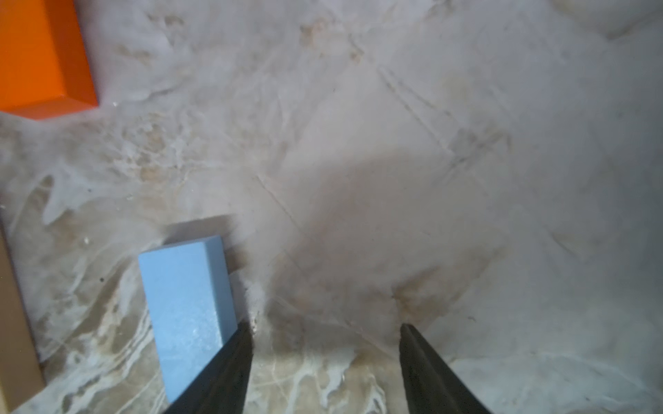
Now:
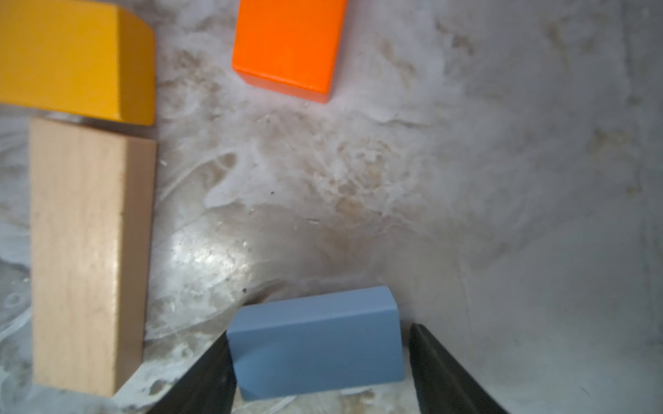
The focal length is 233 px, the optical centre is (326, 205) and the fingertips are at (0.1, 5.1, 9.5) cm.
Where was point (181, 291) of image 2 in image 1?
[54, 304]
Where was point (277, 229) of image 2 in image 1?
[105, 216]
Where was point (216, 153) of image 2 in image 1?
[36, 181]
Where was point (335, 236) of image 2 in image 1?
[150, 201]
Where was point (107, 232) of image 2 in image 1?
out of view
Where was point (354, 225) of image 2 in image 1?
[161, 185]
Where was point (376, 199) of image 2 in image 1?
[168, 157]
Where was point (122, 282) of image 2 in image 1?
out of view
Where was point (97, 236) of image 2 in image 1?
out of view
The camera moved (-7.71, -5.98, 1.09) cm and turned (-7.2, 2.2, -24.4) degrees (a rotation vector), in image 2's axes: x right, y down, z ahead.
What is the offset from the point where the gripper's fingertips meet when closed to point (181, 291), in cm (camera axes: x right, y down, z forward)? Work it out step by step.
Match in image 1: (54, 304)
Lens distortion: small
Corrected for the turn = (54, 304) rotated by (7.2, -2.2, 24.4) degrees = (25, 151)
Disparity in x = 25 - 181 = -156 px
Pixels from centre = 25 - 326 = -301 px
Depth = (focal length × move right - pixels from centre × move ahead) / disparity = (233 × (-7.71) - (-301) × 1.09) / (-156) = (-1796.43 - (-328.09)) / (-156) = -1468.34 / (-156) = 9.4 cm
Right of the camera ≈ -5.9 cm
Down from the camera ≈ 3.3 cm
Offset = (right, down, depth) - fingertips = (-5.9, 3.3, 9.4) - (0.1, 5.1, 9.5) = (-6.0, -1.8, -0.1) cm
Between the fingers? no
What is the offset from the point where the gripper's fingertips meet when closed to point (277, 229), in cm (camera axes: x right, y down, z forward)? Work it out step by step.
Match in image 1: (105, 216)
Lens distortion: small
Corrected for the turn = (105, 216) rotated by (7.2, -2.2, 24.4) degrees = (104, 87)
Disparity in x = 104 - 277 = -173 px
Pixels from centre = 104 - 326 = -222 px
Depth = (focal length × move right - pixels from centre × move ahead) / disparity = (233 × (-7.71) - (-222) × 1.09) / (-173) = (-1796.43 - (-241.98)) / (-173) = -1554.45 / (-173) = 9.0 cm
Right of the camera = (x - centre x) × depth / focal length = (277 - 326) × 9.0 / 233 = -1.9 cm
Down from the camera = (y - centre y) × depth / focal length = (229 - 205) × 9.0 / 233 = 0.9 cm
Offset = (right, down, depth) - fingertips = (-1.9, 0.9, 9.0) - (0.1, 5.1, 9.5) = (-2.0, -4.2, -0.5) cm
Between the fingers? no
